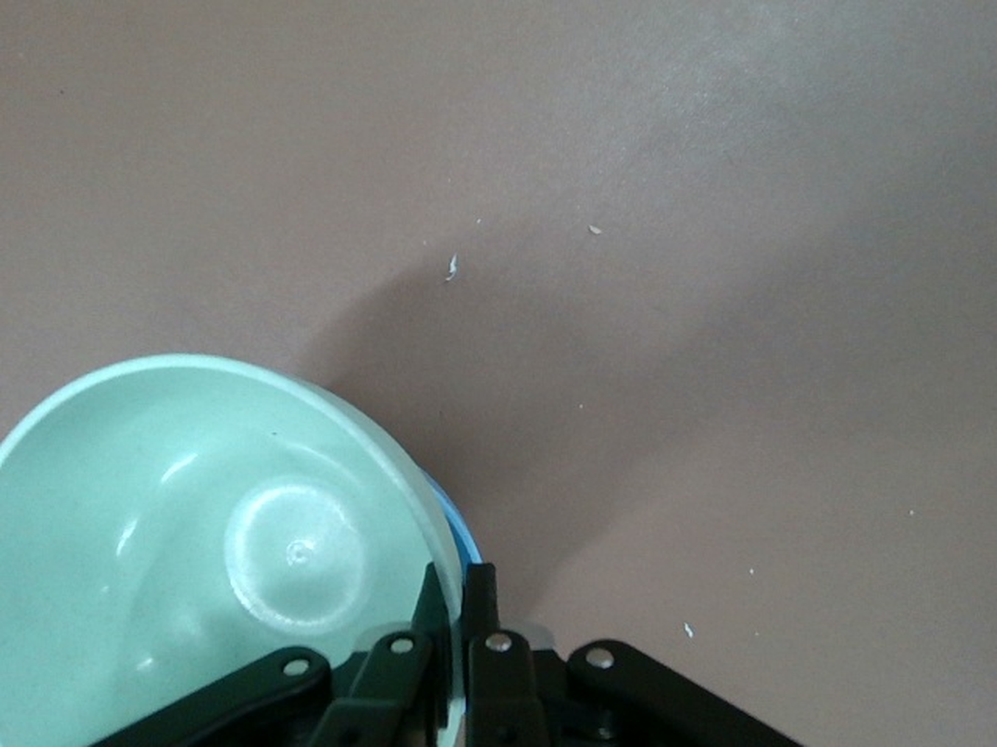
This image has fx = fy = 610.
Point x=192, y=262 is 0.0 cm above the table.
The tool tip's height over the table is 9.6 cm.
